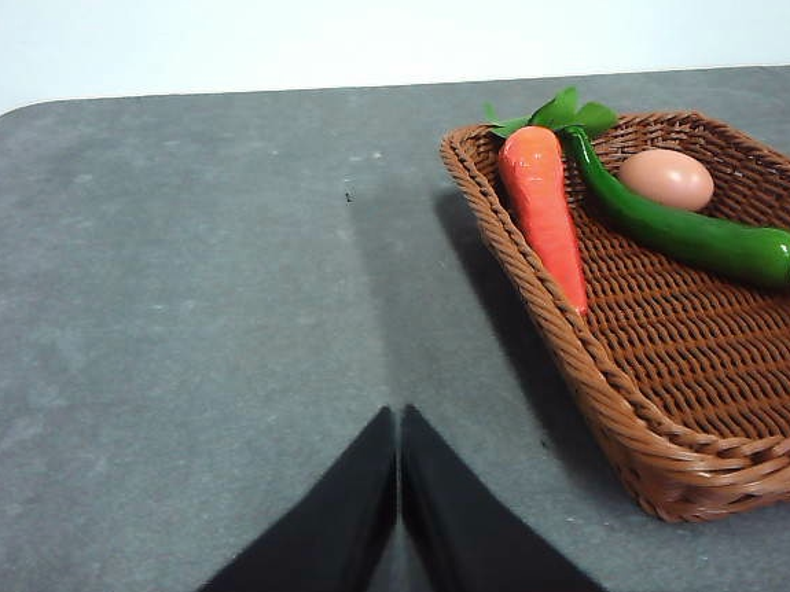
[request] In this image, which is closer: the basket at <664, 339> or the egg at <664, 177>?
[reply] The basket.
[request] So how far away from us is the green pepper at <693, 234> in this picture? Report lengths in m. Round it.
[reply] 0.36 m.
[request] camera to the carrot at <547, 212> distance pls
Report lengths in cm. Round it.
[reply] 35 cm.
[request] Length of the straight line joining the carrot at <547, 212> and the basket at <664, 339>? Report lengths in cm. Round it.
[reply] 9 cm.
